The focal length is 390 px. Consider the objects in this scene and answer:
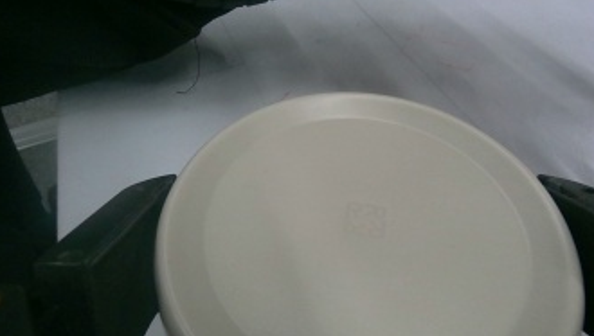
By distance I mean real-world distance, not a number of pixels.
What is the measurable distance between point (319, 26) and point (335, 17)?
0.016 m

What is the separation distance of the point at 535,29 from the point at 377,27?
0.103m

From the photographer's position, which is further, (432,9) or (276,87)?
(432,9)

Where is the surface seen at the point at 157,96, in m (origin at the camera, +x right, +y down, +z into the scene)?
(-0.079, -0.041, 0.228)

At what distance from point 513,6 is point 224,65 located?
0.666ft

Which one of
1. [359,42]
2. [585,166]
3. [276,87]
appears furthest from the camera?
[359,42]

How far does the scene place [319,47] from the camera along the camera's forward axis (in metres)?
0.247

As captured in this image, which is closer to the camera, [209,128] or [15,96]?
[209,128]

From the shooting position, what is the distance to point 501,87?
0.214 meters

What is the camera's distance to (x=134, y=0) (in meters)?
0.198

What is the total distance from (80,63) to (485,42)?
241 millimetres

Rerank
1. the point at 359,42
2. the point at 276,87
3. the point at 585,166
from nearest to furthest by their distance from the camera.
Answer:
the point at 585,166
the point at 276,87
the point at 359,42

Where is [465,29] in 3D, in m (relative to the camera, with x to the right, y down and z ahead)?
(0.110, -0.091, 0.250)

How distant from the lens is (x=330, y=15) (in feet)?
0.887

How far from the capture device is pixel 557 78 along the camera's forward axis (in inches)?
8.45

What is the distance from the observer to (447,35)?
0.813 ft

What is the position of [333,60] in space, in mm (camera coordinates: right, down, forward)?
(23, -66, 239)

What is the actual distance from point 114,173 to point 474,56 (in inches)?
8.35

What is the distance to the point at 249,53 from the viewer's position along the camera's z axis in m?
0.248

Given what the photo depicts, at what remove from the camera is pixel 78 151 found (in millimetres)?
205

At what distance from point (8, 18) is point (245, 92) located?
120mm

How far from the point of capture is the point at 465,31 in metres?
0.249

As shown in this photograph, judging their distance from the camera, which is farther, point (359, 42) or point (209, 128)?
point (359, 42)
